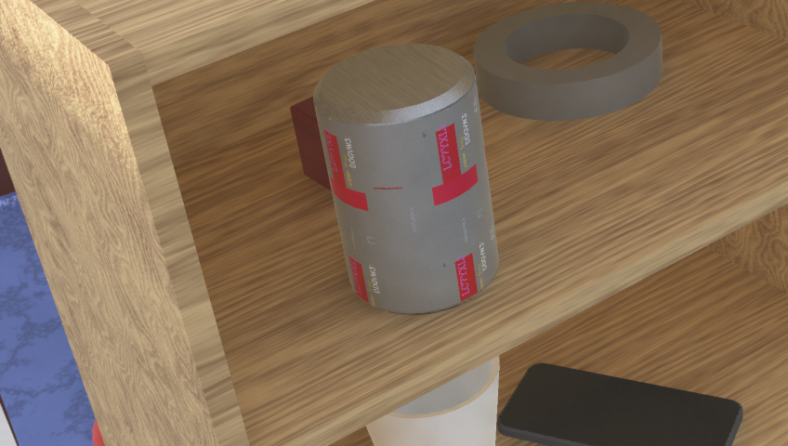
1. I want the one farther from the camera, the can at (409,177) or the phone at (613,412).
the phone
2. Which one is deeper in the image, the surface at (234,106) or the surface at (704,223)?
the surface at (234,106)
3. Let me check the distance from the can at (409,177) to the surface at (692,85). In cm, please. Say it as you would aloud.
twenty-seven centimetres
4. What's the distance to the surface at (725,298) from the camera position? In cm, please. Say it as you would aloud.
ninety-one centimetres
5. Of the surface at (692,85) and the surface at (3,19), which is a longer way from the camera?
the surface at (692,85)
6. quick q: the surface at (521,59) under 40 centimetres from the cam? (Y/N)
N
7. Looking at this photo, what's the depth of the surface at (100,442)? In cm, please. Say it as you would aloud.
one hundred eleven centimetres
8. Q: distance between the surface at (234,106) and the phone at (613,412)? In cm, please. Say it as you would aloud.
thirty centimetres
